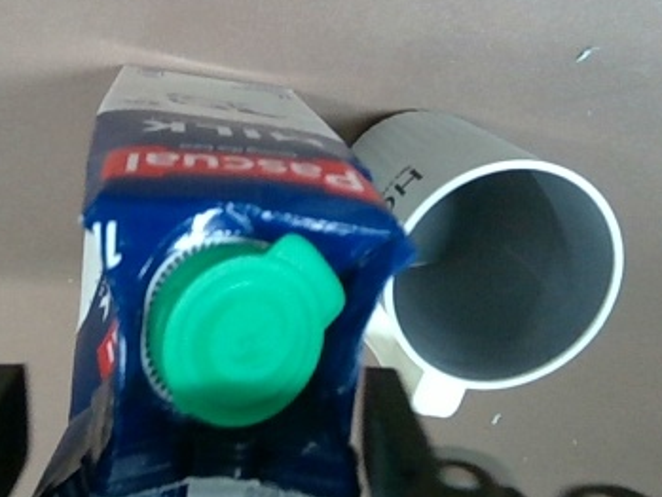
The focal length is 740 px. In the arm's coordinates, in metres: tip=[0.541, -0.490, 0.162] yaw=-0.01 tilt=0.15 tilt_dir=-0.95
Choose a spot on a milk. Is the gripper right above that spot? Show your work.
Milk: at (196, 234)
Where the gripper would land: (193, 424)
Gap right in the picture: about 0.001 m
Gap up in the picture: about 0.051 m
Picture right, in the arm's axes = (cos(yaw), sin(yaw)) = (cos(-0.01), sin(-0.01)) = (1.000, -0.010)
Picture up, in the arm's axes = (-sin(yaw), cos(yaw)) = (0.010, 1.000)
Move = gap right * picture right + gap up * picture up = 0.001 * (1.000, -0.010) + 0.051 * (0.010, 1.000) = (0.002, 0.051) m
Target = tip + move = (0.541, -0.490) + (0.002, 0.051) = (0.543, -0.439) m
Distance to move = sqrt(0.002^2 + 0.051^2) = 0.051 m
Lined up (within 0.02 m)? 0.051 >= 0.02, so no
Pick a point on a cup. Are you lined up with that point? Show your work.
Cup: at (509, 272)
Where the gripper would land: (193, 424)
Gap right in the picture: about 0.128 m
Gap up in the picture: about -0.018 m (measured in the arm's xy plane; from this camera angle, the point appears above the landing spot)
Picture right, in the arm's axes = (cos(yaw), sin(yaw)) = (cos(-0.01), sin(-0.01)) = (1.000, -0.010)
Picture up, in the arm's axes = (-sin(yaw), cos(yaw)) = (0.010, 1.000)
Move = gap right * picture right + gap up * picture up = 0.128 * (1.000, -0.010) + (-0.018) * (0.010, 1.000) = (0.128, -0.019) m
Target = tip + move = (0.541, -0.490) + (0.128, -0.019) = (0.669, -0.509) m
Distance to move = sqrt(0.128^2 + (-0.019)^2) = 0.129 m
Lined up (within 0.02 m)? 0.129 >= 0.02, so no
